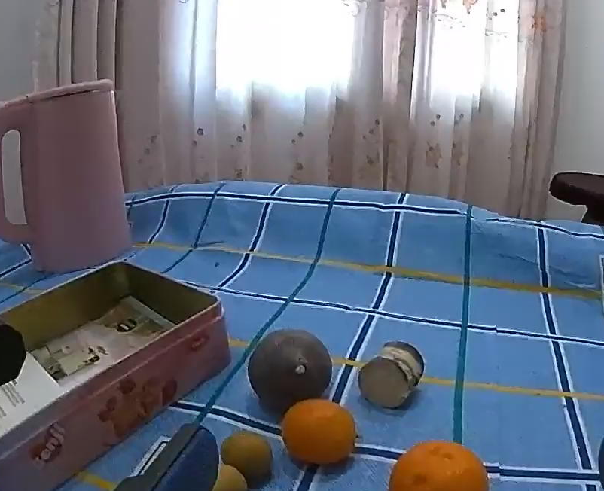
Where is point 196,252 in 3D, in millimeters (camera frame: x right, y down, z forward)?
(-124, 6, 530)

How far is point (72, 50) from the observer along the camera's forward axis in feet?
3.075

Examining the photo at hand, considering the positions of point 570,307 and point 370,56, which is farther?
point 370,56

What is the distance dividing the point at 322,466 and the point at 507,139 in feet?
6.926

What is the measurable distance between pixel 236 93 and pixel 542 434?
4.004ft

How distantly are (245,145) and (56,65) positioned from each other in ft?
2.002

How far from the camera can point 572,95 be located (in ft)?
7.115

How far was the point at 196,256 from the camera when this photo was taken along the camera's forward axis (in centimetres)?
52.2

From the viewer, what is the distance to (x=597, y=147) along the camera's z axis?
2.119 m

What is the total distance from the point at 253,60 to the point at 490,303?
1.114 metres

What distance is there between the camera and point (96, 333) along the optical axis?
368 millimetres

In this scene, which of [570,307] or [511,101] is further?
[511,101]

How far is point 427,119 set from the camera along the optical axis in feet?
5.632

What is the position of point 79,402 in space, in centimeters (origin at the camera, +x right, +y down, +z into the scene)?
(-12.9, 8.1, 22.7)

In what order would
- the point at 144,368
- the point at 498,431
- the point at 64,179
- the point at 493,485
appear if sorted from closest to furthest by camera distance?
the point at 493,485 < the point at 498,431 < the point at 144,368 < the point at 64,179

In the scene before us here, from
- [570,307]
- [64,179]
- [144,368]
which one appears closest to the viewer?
[144,368]

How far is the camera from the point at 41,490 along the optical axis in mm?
203

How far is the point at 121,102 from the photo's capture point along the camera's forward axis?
42.77 inches

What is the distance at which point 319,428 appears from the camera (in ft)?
0.739

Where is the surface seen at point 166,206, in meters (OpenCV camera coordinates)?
(-0.184, -0.054, 0.605)

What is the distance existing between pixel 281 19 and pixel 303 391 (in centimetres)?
127.3

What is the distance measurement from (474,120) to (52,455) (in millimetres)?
2126

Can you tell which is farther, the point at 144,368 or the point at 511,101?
the point at 511,101
